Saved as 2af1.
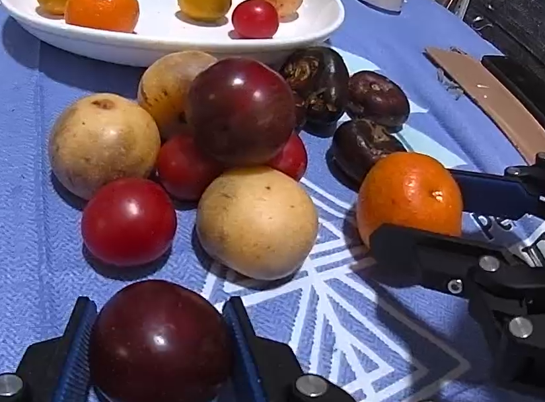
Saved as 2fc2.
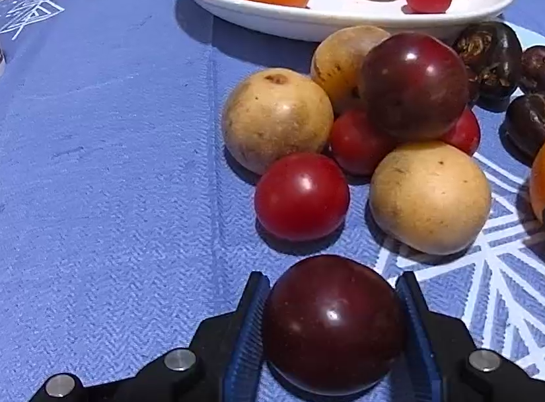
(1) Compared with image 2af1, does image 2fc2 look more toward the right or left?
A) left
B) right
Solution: A)
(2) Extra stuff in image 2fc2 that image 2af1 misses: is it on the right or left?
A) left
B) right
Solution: A)
